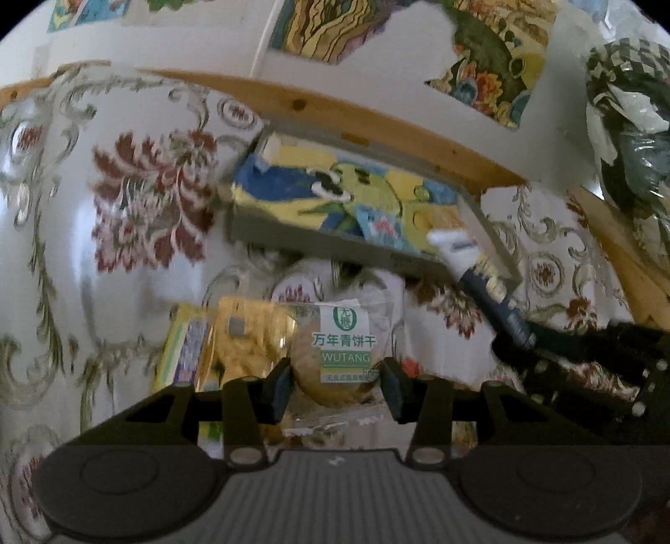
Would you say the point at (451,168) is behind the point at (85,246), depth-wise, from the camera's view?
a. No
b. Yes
b
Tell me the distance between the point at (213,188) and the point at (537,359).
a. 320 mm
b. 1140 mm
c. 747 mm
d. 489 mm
a
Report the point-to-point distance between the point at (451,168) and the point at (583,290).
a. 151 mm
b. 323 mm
b
